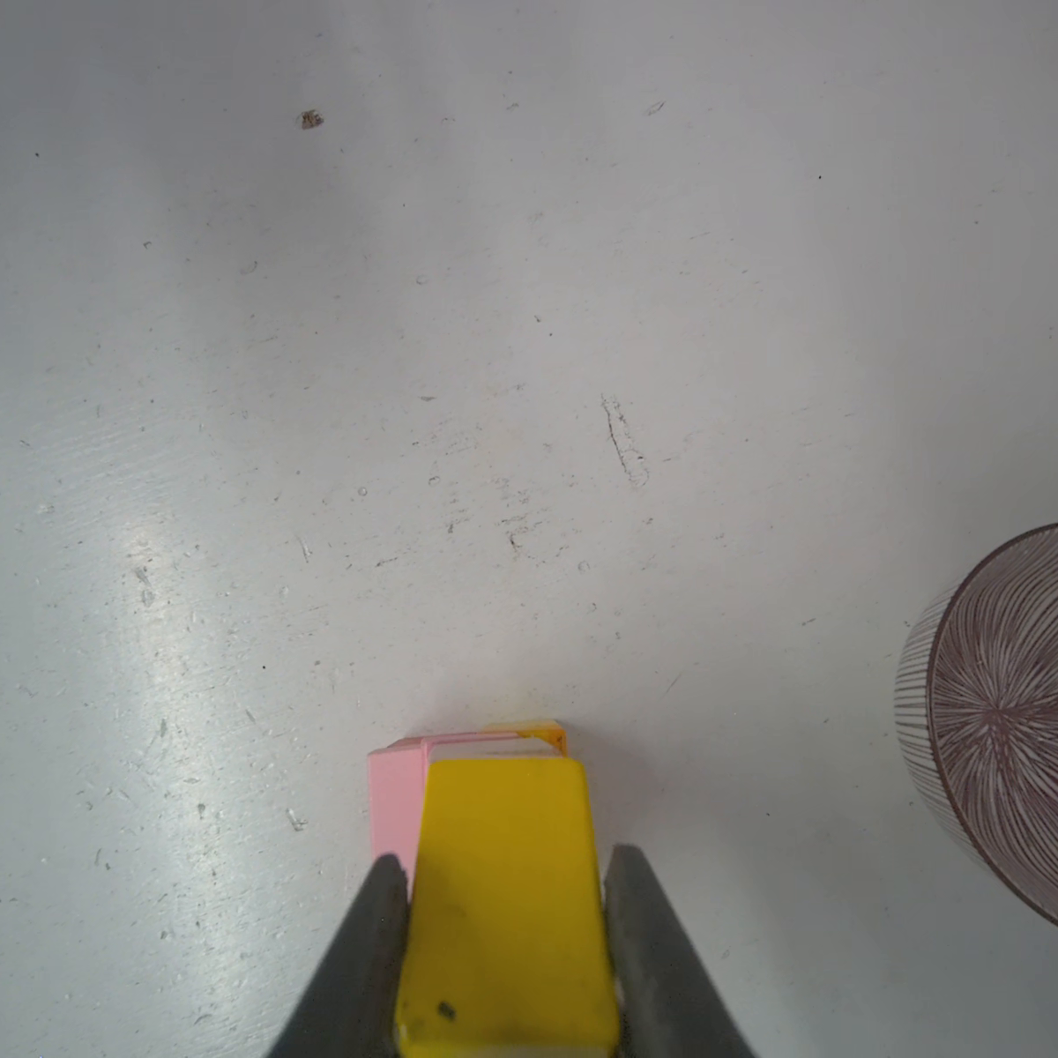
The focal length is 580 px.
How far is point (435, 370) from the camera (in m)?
0.258
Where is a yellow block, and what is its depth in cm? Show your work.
Position in the image: (508, 964)
Endpoints: (411, 909), (599, 906)
Size in pixels = sqrt((599 - 411)^2 + (909 - 906)^2) = 188 px
Real size: about 2.9 cm
Distance from the camera = focal length * real size / size in pixels = 580 * 2.9 / 188 = 8.9 cm
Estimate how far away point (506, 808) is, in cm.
10.3
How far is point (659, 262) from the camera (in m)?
0.267
